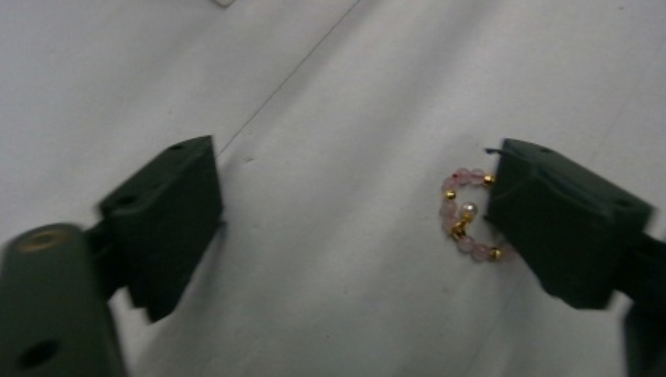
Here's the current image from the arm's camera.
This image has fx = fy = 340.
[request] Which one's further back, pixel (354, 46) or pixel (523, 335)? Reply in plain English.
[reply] Pixel (354, 46) sits farther back.
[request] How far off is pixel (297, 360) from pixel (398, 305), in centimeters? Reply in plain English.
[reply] Looks like 3.1 centimeters.
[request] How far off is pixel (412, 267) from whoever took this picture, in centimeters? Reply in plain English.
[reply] Approximately 9.6 centimeters.
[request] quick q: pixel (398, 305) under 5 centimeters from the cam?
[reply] nope
